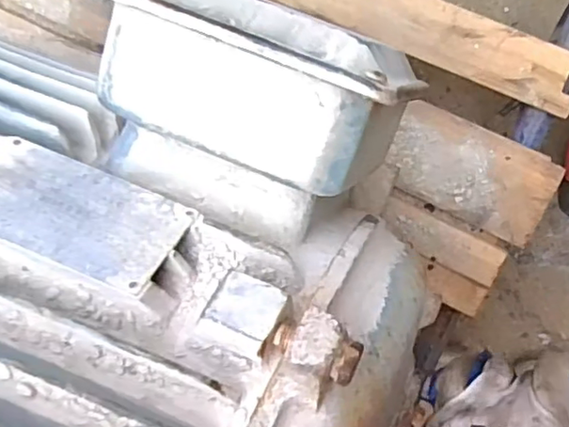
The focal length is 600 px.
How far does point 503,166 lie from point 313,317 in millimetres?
320

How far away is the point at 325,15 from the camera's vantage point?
20.82 inches

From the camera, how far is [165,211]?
282 mm

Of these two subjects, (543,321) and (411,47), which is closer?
(411,47)

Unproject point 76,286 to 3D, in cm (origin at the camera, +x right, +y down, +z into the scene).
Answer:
(-8.3, 3.0, 26.8)

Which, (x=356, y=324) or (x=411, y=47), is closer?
(x=356, y=324)

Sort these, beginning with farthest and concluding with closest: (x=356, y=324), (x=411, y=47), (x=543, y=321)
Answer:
(x=543, y=321)
(x=411, y=47)
(x=356, y=324)

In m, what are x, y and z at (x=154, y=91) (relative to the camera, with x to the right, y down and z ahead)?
(-0.056, -0.056, 0.285)

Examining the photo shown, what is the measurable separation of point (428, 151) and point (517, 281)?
370 millimetres

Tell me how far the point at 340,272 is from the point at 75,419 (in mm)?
126

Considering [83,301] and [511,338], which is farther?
[511,338]

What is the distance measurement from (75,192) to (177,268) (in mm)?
57

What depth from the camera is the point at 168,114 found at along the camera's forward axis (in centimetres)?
28.6

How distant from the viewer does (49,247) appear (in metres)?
0.263

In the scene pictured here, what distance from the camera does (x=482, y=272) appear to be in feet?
1.717

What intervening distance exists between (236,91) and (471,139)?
29.5 centimetres

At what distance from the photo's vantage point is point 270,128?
27.4 centimetres

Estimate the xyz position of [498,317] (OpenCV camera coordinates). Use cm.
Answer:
(30.3, 14.7, 80.5)

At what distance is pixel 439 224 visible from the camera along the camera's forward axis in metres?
0.527

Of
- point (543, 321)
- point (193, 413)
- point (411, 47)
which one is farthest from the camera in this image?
point (543, 321)

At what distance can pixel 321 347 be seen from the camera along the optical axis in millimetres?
243

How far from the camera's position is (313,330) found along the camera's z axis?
9.73 inches

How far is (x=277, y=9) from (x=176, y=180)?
96 millimetres
